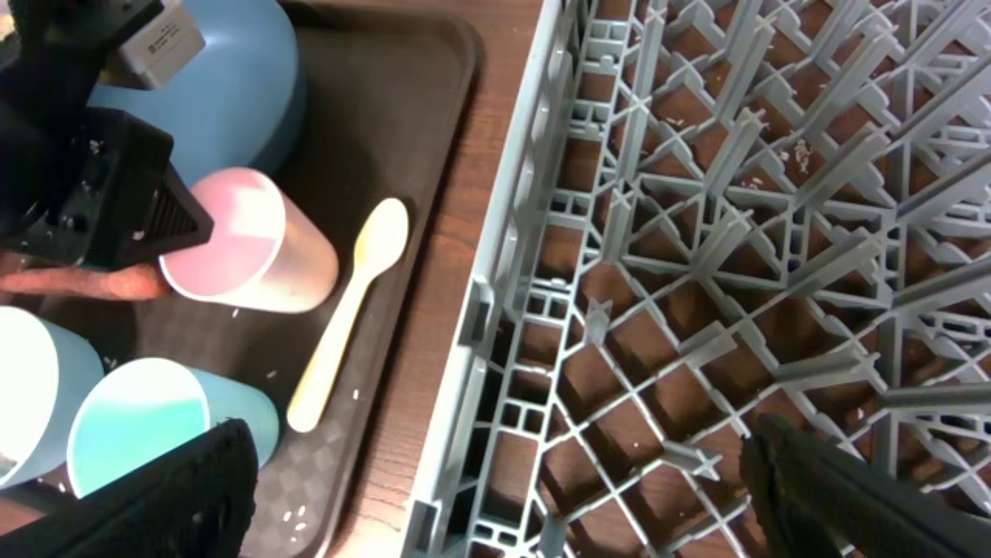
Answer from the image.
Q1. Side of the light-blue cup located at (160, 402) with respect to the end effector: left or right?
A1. Left.

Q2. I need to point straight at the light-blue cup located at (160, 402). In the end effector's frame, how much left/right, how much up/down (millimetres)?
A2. 182 mm to the left / 104 mm down.

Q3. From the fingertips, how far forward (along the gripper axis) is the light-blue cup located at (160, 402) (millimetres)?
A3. 146 mm.

